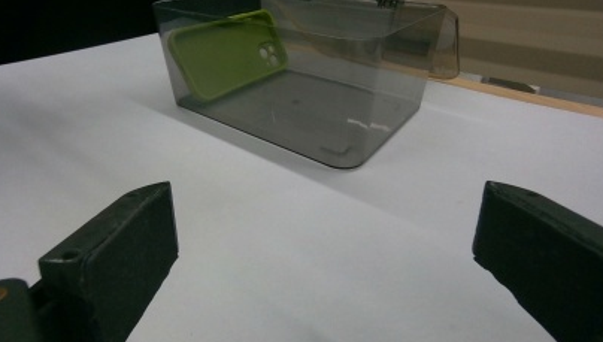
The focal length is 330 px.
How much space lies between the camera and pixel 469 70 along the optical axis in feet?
4.44

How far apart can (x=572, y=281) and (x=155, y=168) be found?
256 mm

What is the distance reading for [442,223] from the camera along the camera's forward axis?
21.0cm

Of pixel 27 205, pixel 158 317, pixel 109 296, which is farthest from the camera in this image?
pixel 27 205

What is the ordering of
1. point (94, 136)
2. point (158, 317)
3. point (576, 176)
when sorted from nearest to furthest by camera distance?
point (158, 317)
point (576, 176)
point (94, 136)

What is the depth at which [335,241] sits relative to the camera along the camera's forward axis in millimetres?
196

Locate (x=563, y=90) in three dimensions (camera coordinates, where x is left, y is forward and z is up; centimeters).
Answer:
(-96.0, 119.8, 29.6)

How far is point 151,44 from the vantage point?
1.798ft

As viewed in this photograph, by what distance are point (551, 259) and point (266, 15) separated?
0.41 metres

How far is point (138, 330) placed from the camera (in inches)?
5.89

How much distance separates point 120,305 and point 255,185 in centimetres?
17.3

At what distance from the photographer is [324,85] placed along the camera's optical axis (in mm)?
222

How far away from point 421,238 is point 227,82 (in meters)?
0.20

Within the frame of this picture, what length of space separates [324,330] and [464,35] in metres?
1.44

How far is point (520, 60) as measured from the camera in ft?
4.03

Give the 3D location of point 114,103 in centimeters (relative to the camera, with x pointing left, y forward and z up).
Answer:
(20.7, 35.3, 7.4)

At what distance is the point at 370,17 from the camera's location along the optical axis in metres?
0.35

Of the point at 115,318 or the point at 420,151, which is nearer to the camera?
the point at 115,318

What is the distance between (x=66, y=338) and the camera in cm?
6.0

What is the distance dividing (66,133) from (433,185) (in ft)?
1.07

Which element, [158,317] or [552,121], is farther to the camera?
[552,121]

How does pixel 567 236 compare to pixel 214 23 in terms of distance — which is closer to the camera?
pixel 567 236

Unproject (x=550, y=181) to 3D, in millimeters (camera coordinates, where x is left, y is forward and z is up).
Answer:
(-189, 248, -8)
